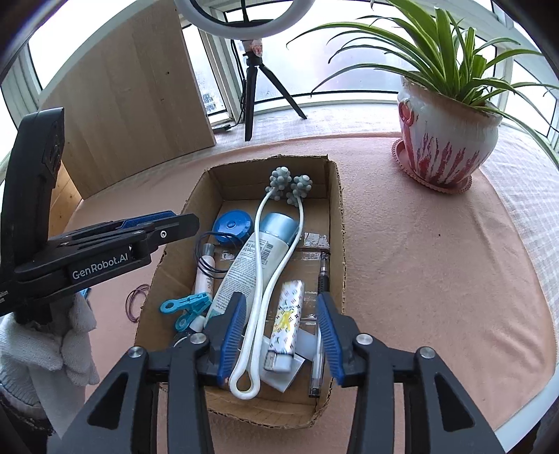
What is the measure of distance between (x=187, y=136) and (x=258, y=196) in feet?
0.914

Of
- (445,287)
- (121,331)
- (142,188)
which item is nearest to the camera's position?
(445,287)

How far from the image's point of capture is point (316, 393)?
0.434 feet

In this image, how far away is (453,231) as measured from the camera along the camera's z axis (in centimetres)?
21.4

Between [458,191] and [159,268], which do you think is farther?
[458,191]

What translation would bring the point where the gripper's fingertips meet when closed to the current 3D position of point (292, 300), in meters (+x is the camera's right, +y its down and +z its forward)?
(0.009, 0.014, 0.050)

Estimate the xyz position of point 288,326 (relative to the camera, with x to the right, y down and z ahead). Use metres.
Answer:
(0.007, 0.068, 0.165)

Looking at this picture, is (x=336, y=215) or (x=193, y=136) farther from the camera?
(x=193, y=136)

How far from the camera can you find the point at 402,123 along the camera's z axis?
22.8 centimetres

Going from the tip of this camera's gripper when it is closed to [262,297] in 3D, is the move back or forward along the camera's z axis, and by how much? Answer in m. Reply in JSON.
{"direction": "forward", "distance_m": 0.050}

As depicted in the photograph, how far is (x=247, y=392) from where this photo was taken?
0.423ft

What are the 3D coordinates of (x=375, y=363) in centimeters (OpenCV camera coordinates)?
(3.3, 4.2, 6.1)

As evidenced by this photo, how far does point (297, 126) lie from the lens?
0.415 m

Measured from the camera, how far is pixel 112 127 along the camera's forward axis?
1.180ft

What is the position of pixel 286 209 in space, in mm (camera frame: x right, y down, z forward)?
(8, -42, 273)

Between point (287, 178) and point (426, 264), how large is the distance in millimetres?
188

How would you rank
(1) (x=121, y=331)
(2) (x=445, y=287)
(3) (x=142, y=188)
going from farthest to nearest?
(3) (x=142, y=188) → (1) (x=121, y=331) → (2) (x=445, y=287)

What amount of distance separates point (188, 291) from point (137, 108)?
44.1 centimetres

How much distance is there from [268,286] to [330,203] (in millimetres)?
132

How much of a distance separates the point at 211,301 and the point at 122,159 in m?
0.505

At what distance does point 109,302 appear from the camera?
0.252 metres

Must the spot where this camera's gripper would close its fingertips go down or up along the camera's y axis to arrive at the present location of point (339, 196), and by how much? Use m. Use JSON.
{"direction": "up", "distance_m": 0.080}

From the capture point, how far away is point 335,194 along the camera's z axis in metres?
0.218

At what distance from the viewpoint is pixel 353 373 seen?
0.063 metres

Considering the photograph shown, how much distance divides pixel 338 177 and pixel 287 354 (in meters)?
0.170

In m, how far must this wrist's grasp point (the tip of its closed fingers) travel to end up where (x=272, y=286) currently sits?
0.058
